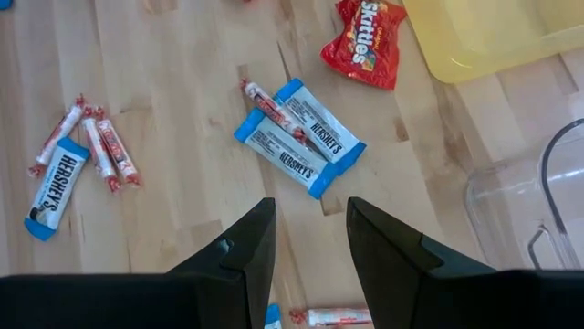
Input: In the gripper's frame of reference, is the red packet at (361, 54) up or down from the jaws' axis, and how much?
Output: 5.4 cm up.
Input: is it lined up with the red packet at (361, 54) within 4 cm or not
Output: No.
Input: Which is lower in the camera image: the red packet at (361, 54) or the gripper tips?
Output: The gripper tips.
